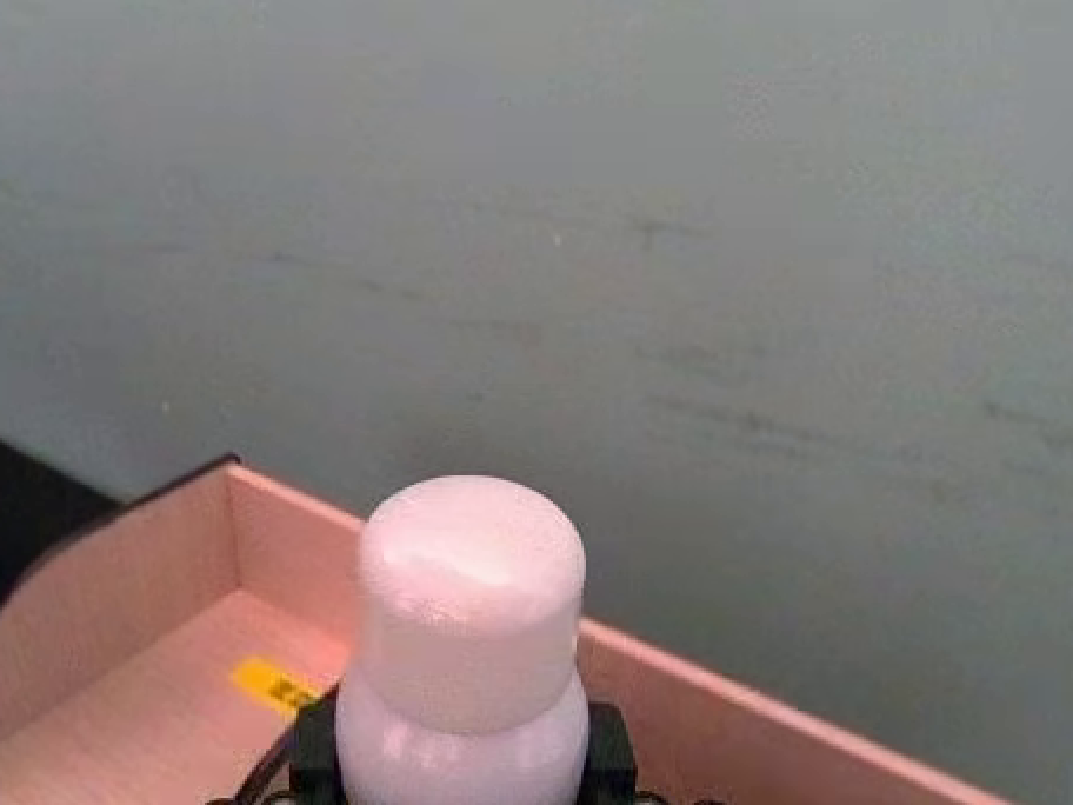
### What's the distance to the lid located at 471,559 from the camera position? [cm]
Approximately 12.9 cm.

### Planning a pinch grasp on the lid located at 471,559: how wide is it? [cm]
Roughly 3.1 cm.

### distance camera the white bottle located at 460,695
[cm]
It's roughly 13.1 cm from the lens.

